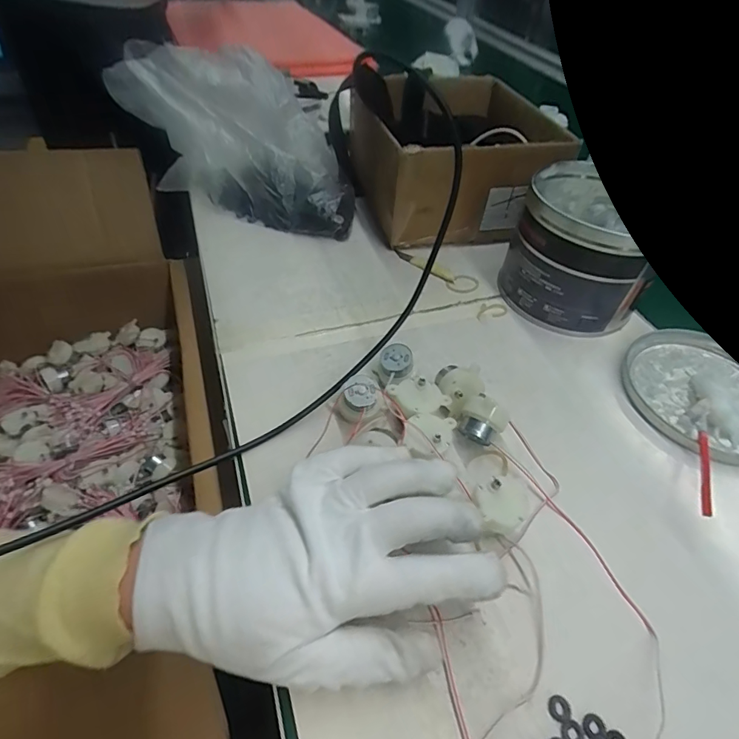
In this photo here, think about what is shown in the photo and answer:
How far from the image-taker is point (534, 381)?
363mm

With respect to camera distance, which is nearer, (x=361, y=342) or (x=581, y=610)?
(x=581, y=610)

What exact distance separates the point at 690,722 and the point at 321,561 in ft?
0.647

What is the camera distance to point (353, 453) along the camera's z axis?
25.8 cm

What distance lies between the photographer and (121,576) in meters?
0.204

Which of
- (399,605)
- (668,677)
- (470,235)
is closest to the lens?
(399,605)

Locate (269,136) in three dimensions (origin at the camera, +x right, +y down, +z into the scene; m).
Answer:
(-0.112, -0.261, 0.494)

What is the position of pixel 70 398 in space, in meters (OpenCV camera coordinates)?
(-0.350, 0.034, 0.518)

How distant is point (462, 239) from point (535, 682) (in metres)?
0.398

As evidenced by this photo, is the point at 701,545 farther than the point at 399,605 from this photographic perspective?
Yes

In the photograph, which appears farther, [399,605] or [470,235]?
[470,235]

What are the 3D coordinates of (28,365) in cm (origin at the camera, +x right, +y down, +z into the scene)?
(-43.2, -0.5, 56.1)

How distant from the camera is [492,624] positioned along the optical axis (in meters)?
0.241

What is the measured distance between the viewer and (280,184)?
0.476m

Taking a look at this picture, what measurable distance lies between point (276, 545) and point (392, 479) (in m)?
0.068

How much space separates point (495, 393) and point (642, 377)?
12.7 cm

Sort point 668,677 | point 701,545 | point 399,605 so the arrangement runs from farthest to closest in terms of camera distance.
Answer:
point 701,545, point 668,677, point 399,605

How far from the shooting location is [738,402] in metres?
0.342

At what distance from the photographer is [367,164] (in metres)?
0.508

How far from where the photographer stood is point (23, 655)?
22.8 cm

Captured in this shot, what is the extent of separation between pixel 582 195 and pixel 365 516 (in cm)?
38.7

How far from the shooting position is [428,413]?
0.303 metres

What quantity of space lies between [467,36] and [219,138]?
756 millimetres
